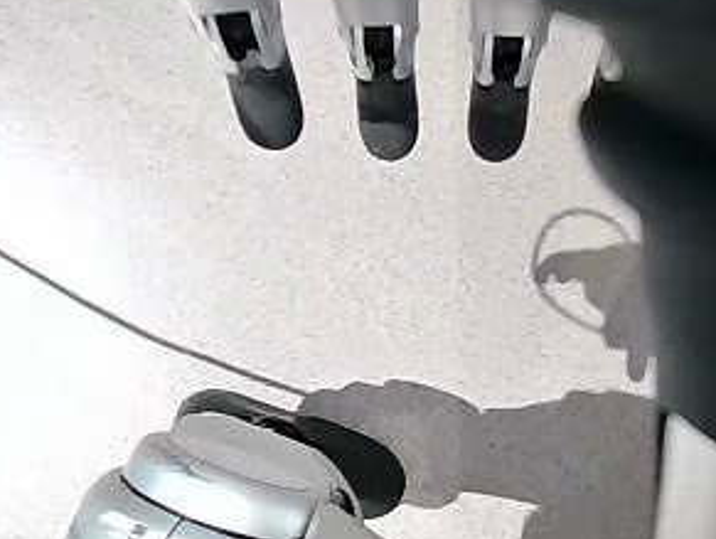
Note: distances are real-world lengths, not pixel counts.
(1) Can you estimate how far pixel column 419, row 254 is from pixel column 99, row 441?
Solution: ~30.3 cm
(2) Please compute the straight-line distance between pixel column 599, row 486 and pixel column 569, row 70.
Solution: ~38.5 cm
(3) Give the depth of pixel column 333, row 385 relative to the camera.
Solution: ~63.9 cm
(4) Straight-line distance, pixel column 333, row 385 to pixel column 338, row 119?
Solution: ~22.9 cm
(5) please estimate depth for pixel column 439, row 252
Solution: ~67.0 cm
